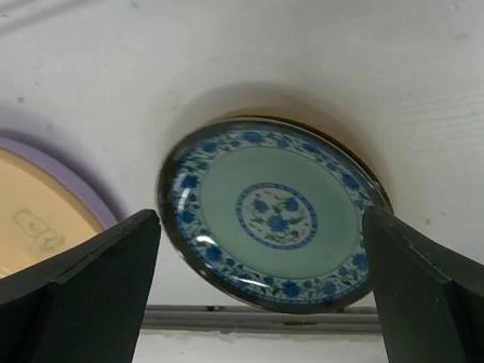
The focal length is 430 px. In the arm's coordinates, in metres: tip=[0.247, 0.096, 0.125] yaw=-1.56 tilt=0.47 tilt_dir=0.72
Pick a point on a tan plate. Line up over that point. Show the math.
Tan plate: pixel (3, 216)
Spot straight below the gripper: (324, 106)
Error right in the image ≈ -0.266 m
Error up in the image ≈ -0.124 m
Image right, in the arm's axes = (cos(yaw), sin(yaw)) = (cos(-1.56), sin(-1.56)) = (0.011, -1.000)
Image up, in the arm's axes = (-sin(yaw), cos(yaw)) = (1.000, 0.011)
Move = error right × image right + error up × image up = -0.266 × (0.011, -1.000) + (-0.124) × (1.000, 0.011) = (-0.127, 0.265) m
Target = tip + move = (0.247, 0.096) + (-0.127, 0.265) = (0.120, 0.361) m
Distance to move = √((-0.127)² + 0.265²) = 0.294 m
Lined up to begin with (within 0.02 m)? 0.294 ≥ 0.02, so no
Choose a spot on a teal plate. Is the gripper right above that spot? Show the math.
Teal plate: pixel (265, 200)
Spot straight below the gripper: (324, 106)
Error right in the image ≈ -0.033 m
Error up in the image ≈ -0.062 m
Image right, in the arm's axes = (cos(yaw), sin(yaw)) = (cos(-1.56), sin(-1.56)) = (0.011, -1.000)
Image up, in the arm's axes = (-sin(yaw), cos(yaw)) = (1.000, 0.011)
Move = error right × image right + error up × image up = -0.033 × (0.011, -1.000) + (-0.062) × (1.000, 0.011) = (-0.062, 0.032) m
Target = tip + move = (0.247, 0.096) + (-0.062, 0.032) = (0.185, 0.128) m
Distance to move = √((-0.062)² + 0.032²) = 0.070 m
Lined up (within 0.02 m)? 0.070 ≥ 0.02, so no
